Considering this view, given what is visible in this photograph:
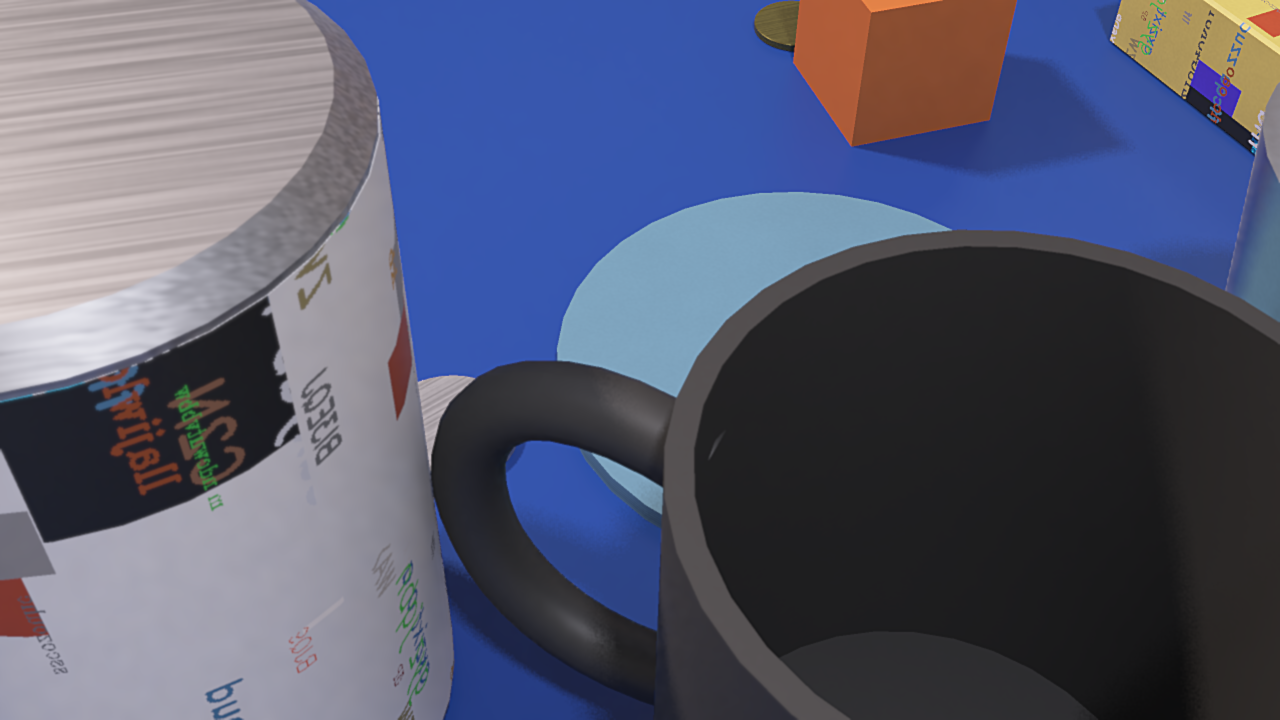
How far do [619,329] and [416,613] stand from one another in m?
0.10

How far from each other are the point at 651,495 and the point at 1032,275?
9.3 centimetres

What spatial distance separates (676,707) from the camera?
0.506ft

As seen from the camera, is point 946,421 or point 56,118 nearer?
point 56,118

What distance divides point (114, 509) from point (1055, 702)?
145mm

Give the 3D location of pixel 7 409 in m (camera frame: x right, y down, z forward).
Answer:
(-0.055, 0.004, 0.124)

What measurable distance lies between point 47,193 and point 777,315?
0.254 feet

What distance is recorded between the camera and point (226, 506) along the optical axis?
0.14 metres

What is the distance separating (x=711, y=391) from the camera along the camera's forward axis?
154 mm

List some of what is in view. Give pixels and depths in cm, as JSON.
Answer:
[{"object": "mug", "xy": [921, 494], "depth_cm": 20.3}]

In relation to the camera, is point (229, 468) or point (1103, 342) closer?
point (229, 468)

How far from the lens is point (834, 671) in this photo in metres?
0.22

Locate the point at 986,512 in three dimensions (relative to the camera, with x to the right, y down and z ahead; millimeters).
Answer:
(49, 22, 204)

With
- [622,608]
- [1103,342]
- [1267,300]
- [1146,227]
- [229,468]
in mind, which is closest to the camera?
[229,468]

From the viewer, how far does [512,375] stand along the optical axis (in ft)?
0.56

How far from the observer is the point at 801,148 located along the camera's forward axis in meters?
0.32

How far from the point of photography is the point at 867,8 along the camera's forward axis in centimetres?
29.9

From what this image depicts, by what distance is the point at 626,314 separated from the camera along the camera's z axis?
0.28 m
